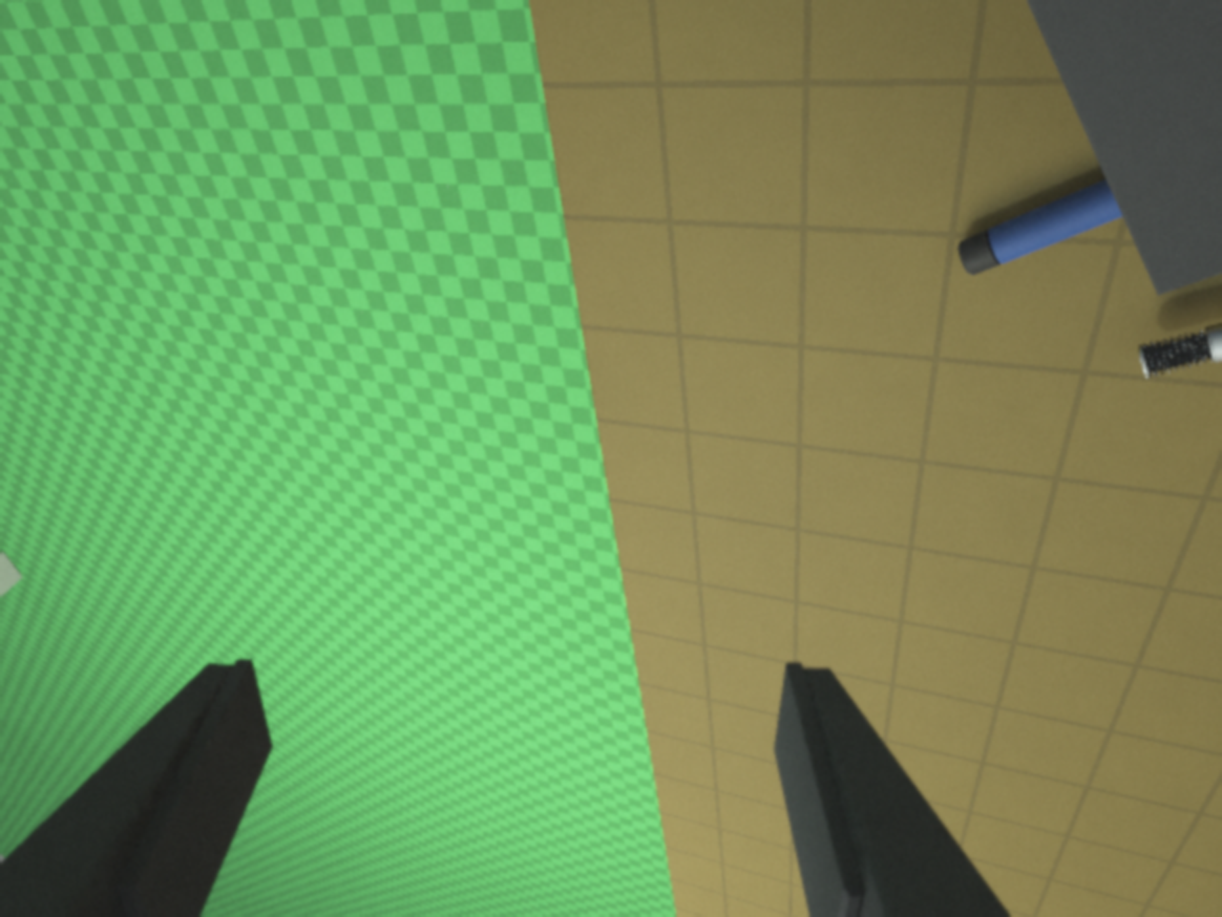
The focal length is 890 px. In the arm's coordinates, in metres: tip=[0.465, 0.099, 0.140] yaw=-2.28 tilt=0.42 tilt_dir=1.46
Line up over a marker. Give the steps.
Marker: pixel (1039, 228)
Where the gripper would land: (835, 82)
Gap right in the image ≈ 0.071 m
Gap up in the image ≈ -0.030 m
Image right, in the arm's axes = (cos(yaw), sin(yaw)) = (cos(-2.28), sin(-2.28)) = (-0.651, -0.759)
Image up, in the arm's axes = (-sin(yaw), cos(yaw)) = (0.759, -0.651)
Move = gap right * image right + gap up * image up = 0.071 * (-0.651, -0.759) + (-0.030) * (0.759, -0.651) = (-0.069, -0.034) m
Target = tip + move = (0.465, 0.099) + (-0.069, -0.034) = (0.396, 0.065) m
Distance to move = sqrt((-0.069)^2 + (-0.034)^2) = 0.077 m
Lined up before the move (within 0.02 m)? 0.077 >= 0.02, so no
